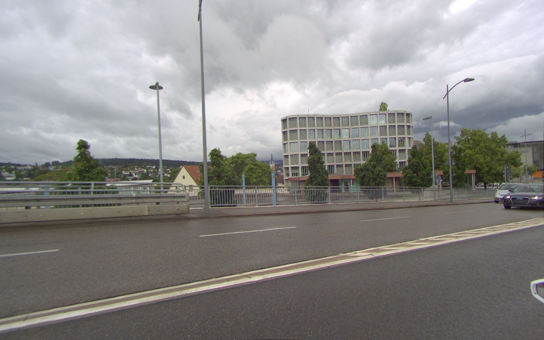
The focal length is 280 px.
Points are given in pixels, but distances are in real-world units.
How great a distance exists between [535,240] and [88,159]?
1472cm

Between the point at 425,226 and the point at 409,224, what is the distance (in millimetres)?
535

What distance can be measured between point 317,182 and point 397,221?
8.21 metres

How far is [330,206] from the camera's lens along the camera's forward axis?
14.0 metres

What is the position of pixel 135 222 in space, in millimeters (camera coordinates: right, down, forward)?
(-4643, 1623, 9341)

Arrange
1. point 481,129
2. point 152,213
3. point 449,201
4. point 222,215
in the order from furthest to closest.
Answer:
point 481,129
point 449,201
point 222,215
point 152,213

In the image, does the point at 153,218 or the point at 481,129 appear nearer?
the point at 153,218

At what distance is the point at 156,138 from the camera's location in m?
13.2

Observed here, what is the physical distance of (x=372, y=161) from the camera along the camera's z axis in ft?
67.2

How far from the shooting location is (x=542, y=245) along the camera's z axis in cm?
610

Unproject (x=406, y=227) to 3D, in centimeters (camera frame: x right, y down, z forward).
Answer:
(396, 159, 837)

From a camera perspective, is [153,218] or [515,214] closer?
[153,218]

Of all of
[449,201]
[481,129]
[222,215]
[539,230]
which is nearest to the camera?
[539,230]

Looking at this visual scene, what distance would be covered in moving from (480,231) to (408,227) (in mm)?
1742

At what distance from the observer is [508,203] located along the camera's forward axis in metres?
17.2

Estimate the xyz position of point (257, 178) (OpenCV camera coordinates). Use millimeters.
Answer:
(-3322, 1243, 56977)

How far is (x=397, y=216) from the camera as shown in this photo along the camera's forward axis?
35.3ft

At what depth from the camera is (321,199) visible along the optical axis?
1653cm

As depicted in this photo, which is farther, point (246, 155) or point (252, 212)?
point (246, 155)

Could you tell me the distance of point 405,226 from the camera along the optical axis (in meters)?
8.53

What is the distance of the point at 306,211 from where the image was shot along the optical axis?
12937 millimetres

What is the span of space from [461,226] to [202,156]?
9248mm

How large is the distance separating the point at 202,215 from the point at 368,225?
592 cm
